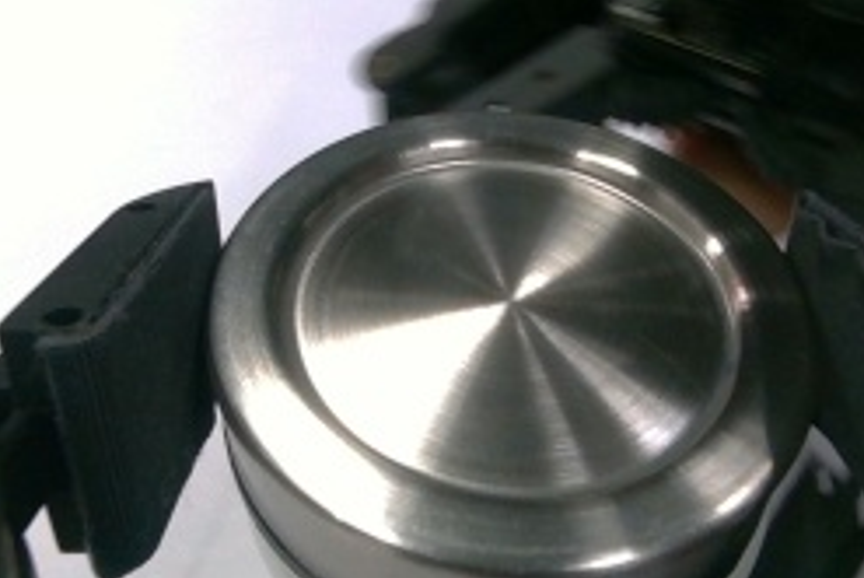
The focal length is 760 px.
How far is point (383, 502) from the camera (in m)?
0.07
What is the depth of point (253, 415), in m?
0.08
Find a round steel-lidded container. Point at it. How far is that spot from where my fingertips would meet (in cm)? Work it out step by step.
Where the fingertips would meet: pixel (488, 272), depth ≈ 10.8 cm
Round steel-lidded container: pixel (508, 334), depth ≈ 8.5 cm
Forward = object depth − fingertip depth = 8.5 − 10.8 = -2.3 cm
Right of the fingertips ≈ 0.1 cm
Down from the fingertips ≈ 0.8 cm
Straight-line distance = √(forward² + right² + down²) = √((-2.3)² + 0.1² + 0.8²) = 2.4 cm
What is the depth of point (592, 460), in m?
0.08
